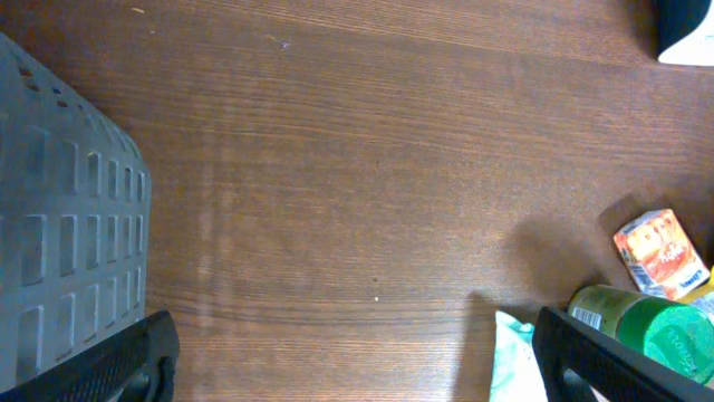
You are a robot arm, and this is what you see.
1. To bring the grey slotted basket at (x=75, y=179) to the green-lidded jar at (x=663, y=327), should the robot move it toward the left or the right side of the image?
right
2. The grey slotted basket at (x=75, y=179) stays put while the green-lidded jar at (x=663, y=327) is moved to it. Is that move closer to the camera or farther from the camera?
closer
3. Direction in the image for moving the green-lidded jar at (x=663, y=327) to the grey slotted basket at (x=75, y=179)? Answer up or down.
up
